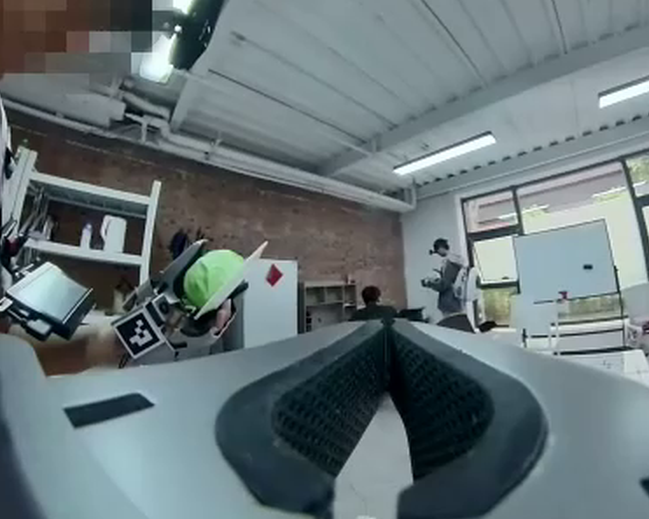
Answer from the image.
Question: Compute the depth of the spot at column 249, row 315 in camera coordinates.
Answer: around 2.36 m

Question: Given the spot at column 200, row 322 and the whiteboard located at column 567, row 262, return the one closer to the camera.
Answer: the spot at column 200, row 322

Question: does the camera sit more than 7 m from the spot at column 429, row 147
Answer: no

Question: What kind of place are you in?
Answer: You are in an indoor workshop or lab with a brick wall and large windows.

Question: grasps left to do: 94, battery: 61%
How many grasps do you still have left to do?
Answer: I have 94 grasps left to do.

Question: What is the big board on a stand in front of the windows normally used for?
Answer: Writing and drawing on

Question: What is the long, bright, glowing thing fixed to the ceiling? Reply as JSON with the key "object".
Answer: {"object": "ceiling light"}

